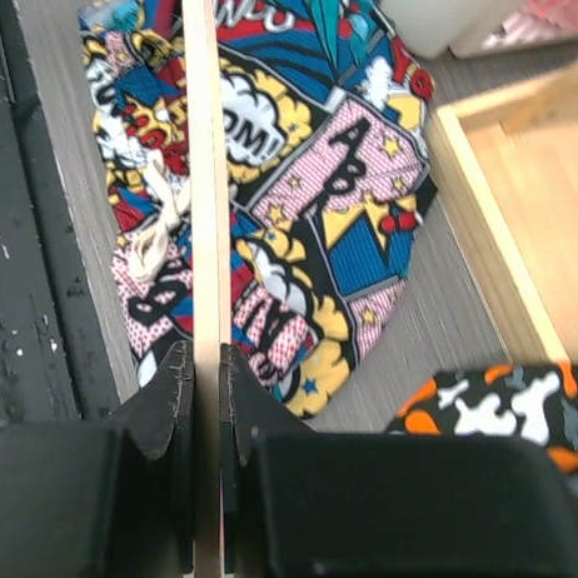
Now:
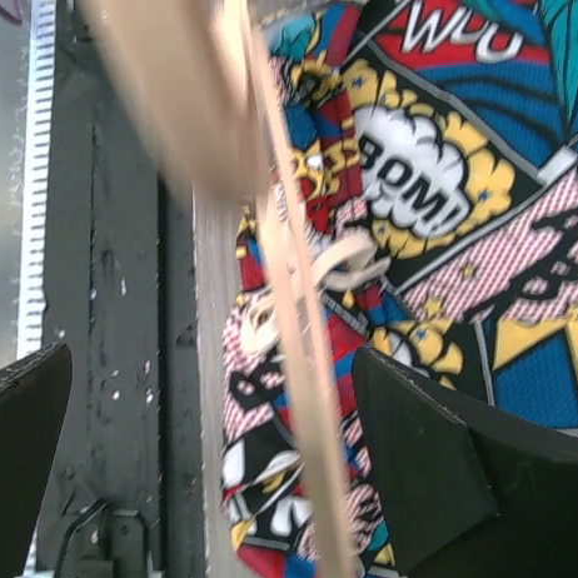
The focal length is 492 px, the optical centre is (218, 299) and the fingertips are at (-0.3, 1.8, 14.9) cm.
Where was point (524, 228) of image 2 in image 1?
[324, 145]
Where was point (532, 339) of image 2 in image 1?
[346, 222]
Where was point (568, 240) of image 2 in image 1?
[353, 149]
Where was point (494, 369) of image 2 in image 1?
[327, 249]
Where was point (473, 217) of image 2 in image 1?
[289, 143]
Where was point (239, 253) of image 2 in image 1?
[112, 200]
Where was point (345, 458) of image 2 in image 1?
[239, 337]
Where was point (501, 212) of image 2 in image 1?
[306, 136]
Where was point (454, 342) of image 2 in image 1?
[296, 237]
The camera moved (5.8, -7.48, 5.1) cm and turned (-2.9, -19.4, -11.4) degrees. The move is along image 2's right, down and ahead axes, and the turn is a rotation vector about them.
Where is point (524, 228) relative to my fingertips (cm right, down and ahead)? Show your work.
Same point in image 1: (324, 145)
Lens distortion: small
Without the rotation = (324, 145) rotated by (2.9, 19.4, 11.4) degrees = (562, 137)
Disparity in y = 137 - 228 = -91 px
Pixels from centre = 137 - 299 = -162 px
Depth = (focal length * move down - pixels from centre * move ahead) / disparity = (492 * (-7.48) - (-162) * 5.1) / (-91) = (-3680.16 - (-826.2)) / (-91) = -2853.96 / (-91) = 31.4 cm
Right of the camera ~ 19.9 cm
Down from the camera ~ -4.6 cm
From the fingertips = (right, down, depth) - fingertips = (19.9, -4.6, 31.4) - (-0.3, 1.8, 14.9) = (20.2, -6.4, 16.5) cm
Between the fingers? no
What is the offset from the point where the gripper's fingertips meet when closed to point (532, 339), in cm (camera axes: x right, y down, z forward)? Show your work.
Same point in image 1: (346, 222)
Lens distortion: small
Without the rotation = (346, 222) rotated by (2.9, 19.4, 11.4) degrees = (570, 231)
Disparity in y = 231 - 339 = -108 px
Pixels from centre = 231 - 299 = -68 px
Depth = (focal length * move down - pixels from centre * move ahead) / disparity = (492 * (-7.48) - (-68) * 5.1) / (-108) = (-3680.16 - (-346.8)) / (-108) = -3333.36 / (-108) = 30.9 cm
Right of the camera ~ 20.0 cm
Down from the camera ~ 2.5 cm
From the fingertips = (right, down, depth) - fingertips = (20.0, 2.5, 30.9) - (-0.3, 1.8, 14.9) = (20.3, 0.7, 16.0) cm
Between the fingers? no
